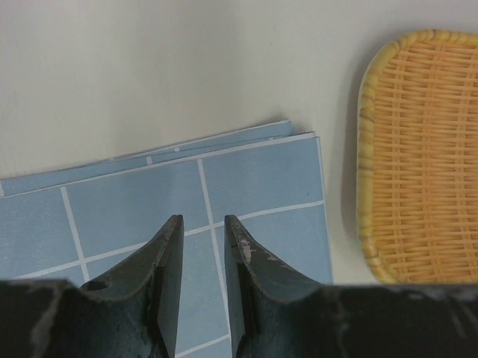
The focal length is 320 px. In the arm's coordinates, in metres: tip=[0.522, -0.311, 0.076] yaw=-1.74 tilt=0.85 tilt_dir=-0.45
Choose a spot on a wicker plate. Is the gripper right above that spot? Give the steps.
Wicker plate: pixel (438, 208)
Spot straight below the gripper: (176, 203)
Error right in the image ~ 0.205 m
Error up in the image ~ -0.012 m
Image right, in the arm's axes = (cos(yaw), sin(yaw)) = (cos(-1.74), sin(-1.74)) = (-0.168, -0.986)
Image up, in the arm's axes = (-sin(yaw), cos(yaw)) = (0.986, -0.168)
Move = error right * image right + error up * image up = 0.205 * (-0.168, -0.986) + (-0.012) * (0.986, -0.168) = (-0.046, -0.200) m
Target = tip + move = (0.522, -0.311) + (-0.046, -0.200) = (0.476, -0.511) m
Length of the move = sqrt((-0.046)**2 + (-0.200)**2) = 0.205 m
Lined up (within 0.02 m)? 0.205 >= 0.02, so no
